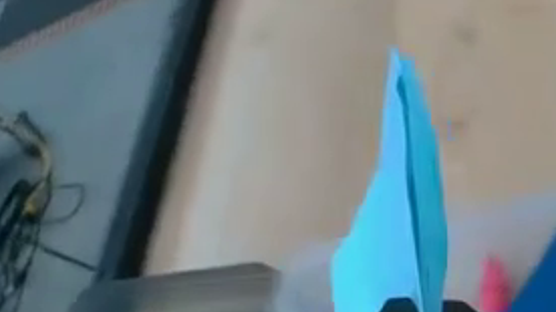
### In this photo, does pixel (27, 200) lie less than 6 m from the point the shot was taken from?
yes

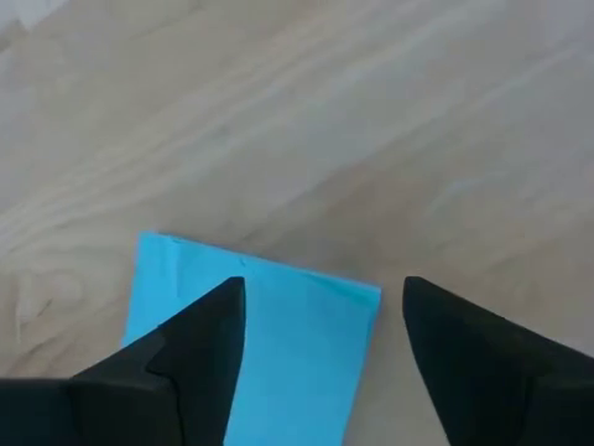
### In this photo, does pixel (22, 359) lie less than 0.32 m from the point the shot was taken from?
yes

